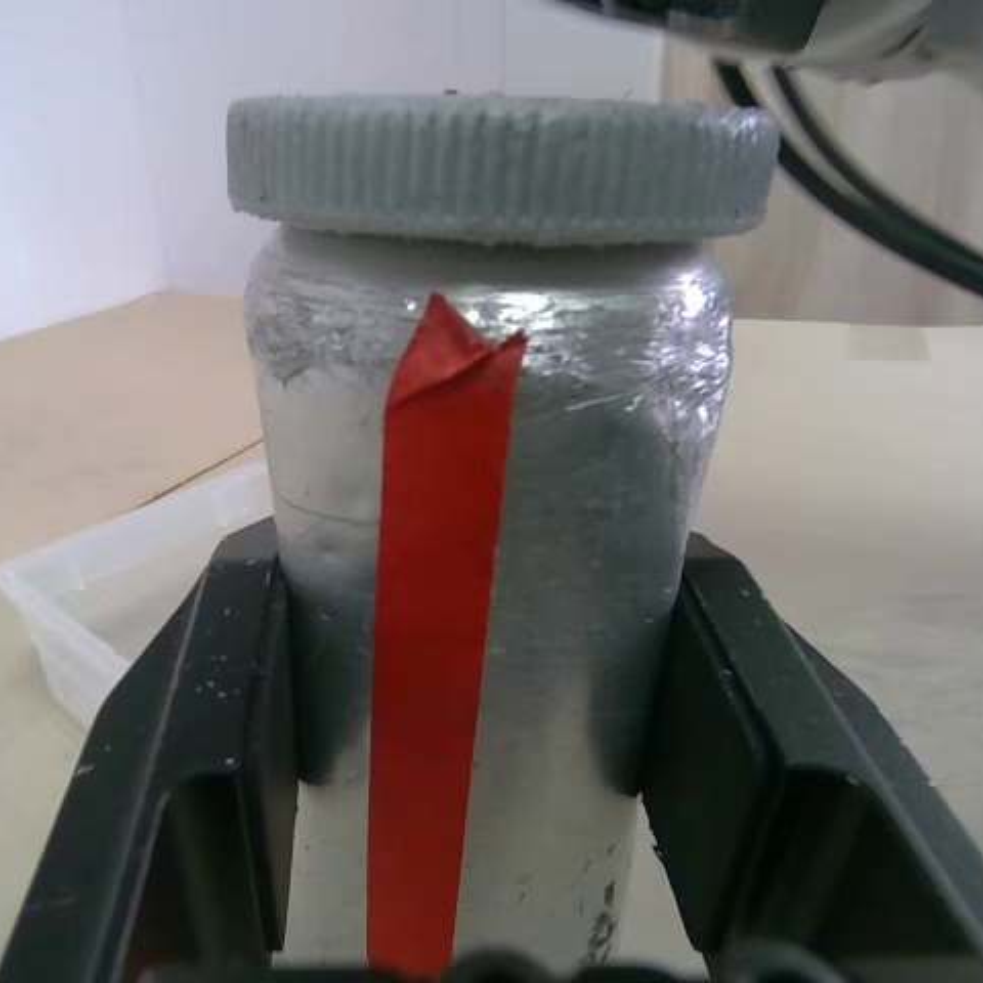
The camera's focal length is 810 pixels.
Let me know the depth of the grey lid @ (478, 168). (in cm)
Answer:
about 5.7 centimetres
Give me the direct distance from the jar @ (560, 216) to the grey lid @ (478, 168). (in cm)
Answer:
about 0.7 centimetres
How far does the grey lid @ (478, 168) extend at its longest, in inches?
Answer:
about 1.7 inches
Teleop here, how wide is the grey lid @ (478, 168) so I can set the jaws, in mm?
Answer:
about 10 millimetres
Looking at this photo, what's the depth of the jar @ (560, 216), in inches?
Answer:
about 2.3 inches
